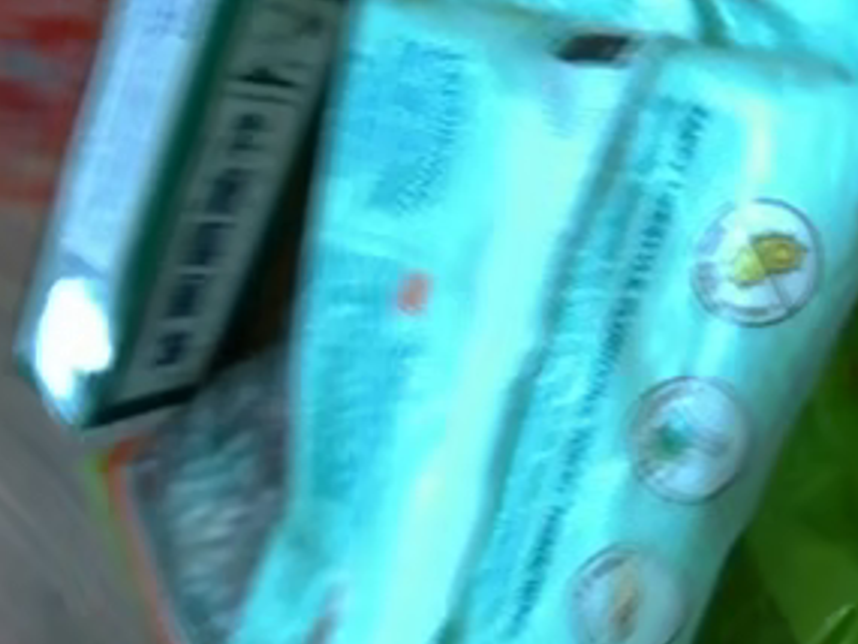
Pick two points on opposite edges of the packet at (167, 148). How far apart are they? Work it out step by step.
Actual size ≈ 3.8 cm
Endpoints: (80, 123), (300, 187)
Apparent size = √((300 − 80)² + (187 − 123)²) = 229 px
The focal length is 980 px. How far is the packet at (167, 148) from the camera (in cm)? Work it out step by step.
Distance = focal length × actual size / apparent size = 980 × 3.8 / 229 = 16.3 cm
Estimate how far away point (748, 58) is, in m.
0.101
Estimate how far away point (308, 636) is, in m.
0.147
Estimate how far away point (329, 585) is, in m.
0.142
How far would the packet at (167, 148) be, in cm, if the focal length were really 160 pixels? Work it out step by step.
Distance = focal length × actual size / apparent size = 160 × 3.8 / 229 = 2.7 cm
